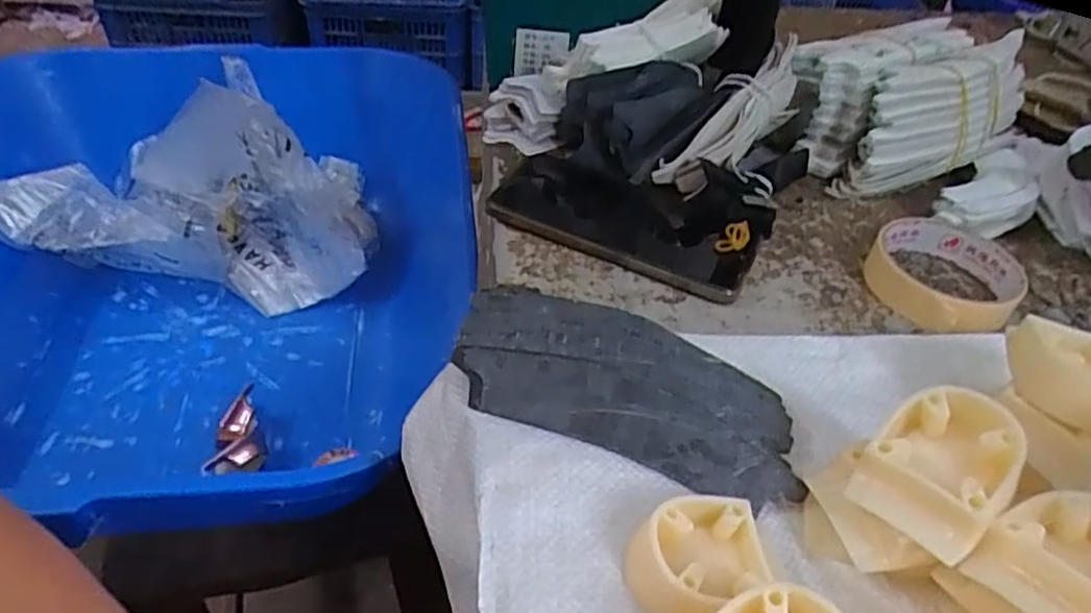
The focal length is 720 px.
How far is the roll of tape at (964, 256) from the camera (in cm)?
43.4
